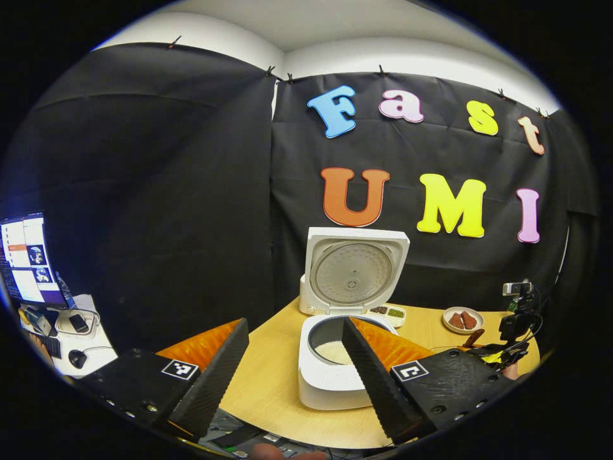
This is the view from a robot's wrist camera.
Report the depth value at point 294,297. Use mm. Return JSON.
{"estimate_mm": 1024}
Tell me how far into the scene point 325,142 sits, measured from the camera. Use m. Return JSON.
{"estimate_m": 0.881}
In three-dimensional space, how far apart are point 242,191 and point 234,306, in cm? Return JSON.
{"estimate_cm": 60.9}
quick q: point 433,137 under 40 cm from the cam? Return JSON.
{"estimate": false}
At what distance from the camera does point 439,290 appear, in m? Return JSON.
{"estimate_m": 0.738}
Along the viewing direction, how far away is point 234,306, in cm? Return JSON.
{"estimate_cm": 86.4}
